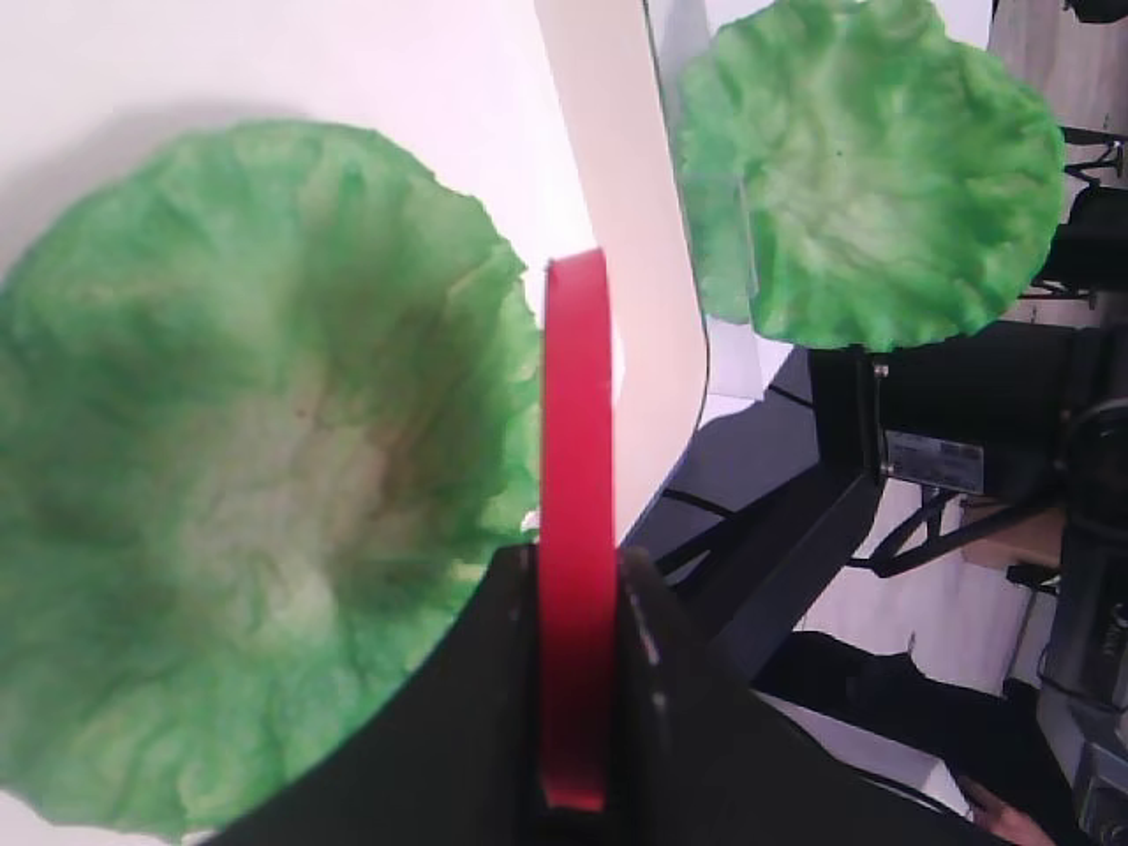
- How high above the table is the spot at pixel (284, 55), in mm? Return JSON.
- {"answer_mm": 0}
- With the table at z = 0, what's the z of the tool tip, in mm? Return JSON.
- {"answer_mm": 72}
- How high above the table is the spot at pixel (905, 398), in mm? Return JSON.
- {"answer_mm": 22}
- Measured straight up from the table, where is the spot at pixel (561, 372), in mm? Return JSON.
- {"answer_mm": 78}
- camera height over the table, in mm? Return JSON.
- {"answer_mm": 136}
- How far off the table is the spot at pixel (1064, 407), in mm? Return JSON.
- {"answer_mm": 94}
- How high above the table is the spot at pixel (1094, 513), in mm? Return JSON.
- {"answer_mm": 112}
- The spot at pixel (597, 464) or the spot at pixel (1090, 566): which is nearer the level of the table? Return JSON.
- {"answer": "spot at pixel (597, 464)"}
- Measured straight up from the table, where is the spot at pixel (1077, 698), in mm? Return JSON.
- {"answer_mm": 115}
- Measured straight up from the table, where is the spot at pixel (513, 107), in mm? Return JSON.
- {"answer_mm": 0}
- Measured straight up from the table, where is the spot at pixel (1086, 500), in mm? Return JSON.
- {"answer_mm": 108}
